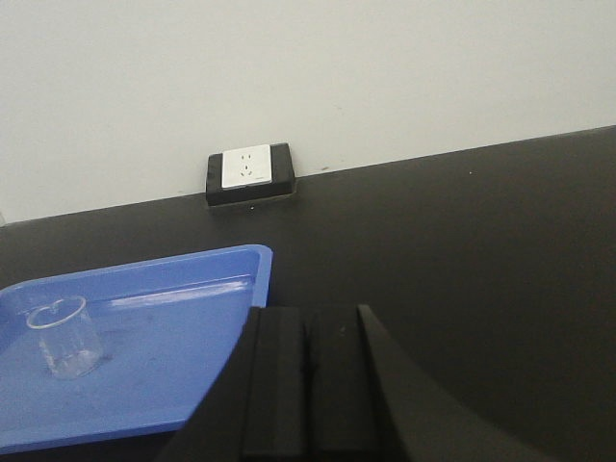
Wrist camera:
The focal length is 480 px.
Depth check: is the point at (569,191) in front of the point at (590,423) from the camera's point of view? no
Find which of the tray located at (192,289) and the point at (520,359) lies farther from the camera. That's the tray located at (192,289).
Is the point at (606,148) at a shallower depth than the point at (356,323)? no
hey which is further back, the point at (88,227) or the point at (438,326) Probably the point at (88,227).
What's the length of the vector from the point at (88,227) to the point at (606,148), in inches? They're about 33.2 in apart.
